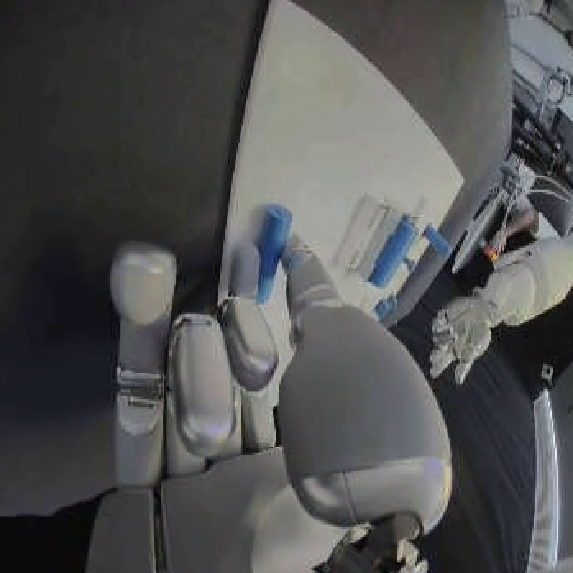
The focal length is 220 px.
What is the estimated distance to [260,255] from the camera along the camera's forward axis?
12.6 cm

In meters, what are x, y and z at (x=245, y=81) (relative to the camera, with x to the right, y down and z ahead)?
(-0.015, -0.067, 0.076)

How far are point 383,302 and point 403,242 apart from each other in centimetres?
16.5

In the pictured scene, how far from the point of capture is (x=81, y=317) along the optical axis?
0.263 ft

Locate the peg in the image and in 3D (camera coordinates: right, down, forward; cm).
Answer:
[273, 240], at (-0.7, -2.0, 11.9)

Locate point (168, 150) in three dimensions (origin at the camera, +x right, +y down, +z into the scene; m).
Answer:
(-0.045, -0.044, 0.074)

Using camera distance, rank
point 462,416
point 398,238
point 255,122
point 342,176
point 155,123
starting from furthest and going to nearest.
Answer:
1. point 462,416
2. point 398,238
3. point 342,176
4. point 255,122
5. point 155,123

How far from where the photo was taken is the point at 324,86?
0.096m

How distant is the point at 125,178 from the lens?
0.068m

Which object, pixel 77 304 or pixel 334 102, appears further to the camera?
pixel 334 102

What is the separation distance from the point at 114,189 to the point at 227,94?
0.173ft

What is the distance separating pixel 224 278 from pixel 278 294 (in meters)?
0.055

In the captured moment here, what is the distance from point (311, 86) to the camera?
92 millimetres

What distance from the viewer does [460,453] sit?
0.827m

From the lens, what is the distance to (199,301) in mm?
126

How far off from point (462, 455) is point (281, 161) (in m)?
1.411

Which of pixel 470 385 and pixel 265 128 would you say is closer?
pixel 265 128

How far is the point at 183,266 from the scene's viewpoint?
0.352 feet
